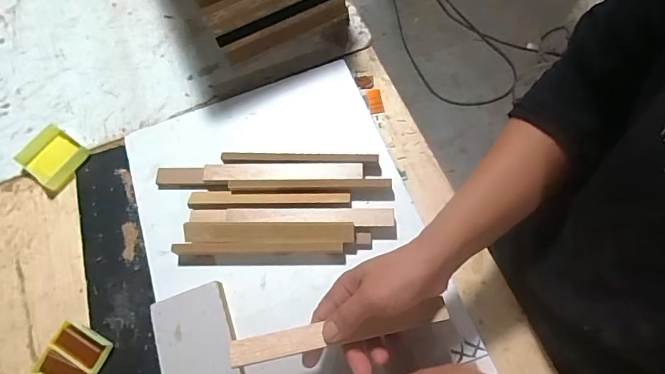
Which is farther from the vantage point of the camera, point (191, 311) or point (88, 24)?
point (88, 24)

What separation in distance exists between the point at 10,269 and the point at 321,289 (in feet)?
1.207

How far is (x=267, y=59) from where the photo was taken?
0.584 m

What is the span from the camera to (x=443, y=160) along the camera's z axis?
4.552 feet

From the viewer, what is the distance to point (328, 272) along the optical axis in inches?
17.65

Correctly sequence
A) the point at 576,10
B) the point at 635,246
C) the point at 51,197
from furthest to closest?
1. the point at 576,10
2. the point at 51,197
3. the point at 635,246

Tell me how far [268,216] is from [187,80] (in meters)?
0.250

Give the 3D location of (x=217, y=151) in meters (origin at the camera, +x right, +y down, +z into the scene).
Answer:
(-0.138, -0.043, 0.510)

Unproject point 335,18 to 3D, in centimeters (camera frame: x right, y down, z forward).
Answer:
(0.4, -23.7, 59.6)

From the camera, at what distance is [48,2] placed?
0.657 m

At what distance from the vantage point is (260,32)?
56.3 cm

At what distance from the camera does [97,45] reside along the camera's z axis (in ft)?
2.028

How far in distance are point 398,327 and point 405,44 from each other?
4.630ft

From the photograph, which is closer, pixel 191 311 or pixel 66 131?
pixel 191 311

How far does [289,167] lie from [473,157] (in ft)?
3.375

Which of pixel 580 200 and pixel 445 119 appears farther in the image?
pixel 445 119

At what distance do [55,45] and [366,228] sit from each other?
0.533 m

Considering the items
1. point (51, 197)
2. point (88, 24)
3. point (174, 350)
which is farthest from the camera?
point (88, 24)

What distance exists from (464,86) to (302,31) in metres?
1.038

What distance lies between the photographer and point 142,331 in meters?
0.455

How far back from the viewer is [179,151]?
0.518 metres

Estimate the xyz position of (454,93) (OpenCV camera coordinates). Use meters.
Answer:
(0.426, -0.325, 1.477)

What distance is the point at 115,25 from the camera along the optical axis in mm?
630
